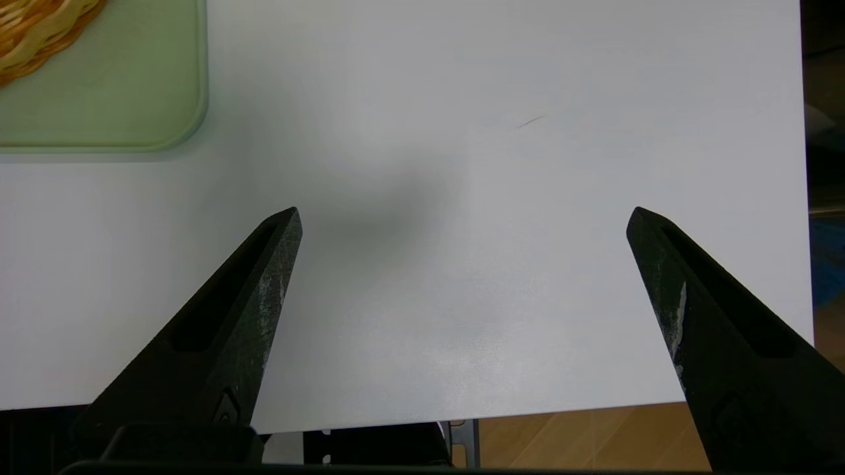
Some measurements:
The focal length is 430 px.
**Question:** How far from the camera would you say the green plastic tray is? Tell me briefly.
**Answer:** About 250 millimeters.

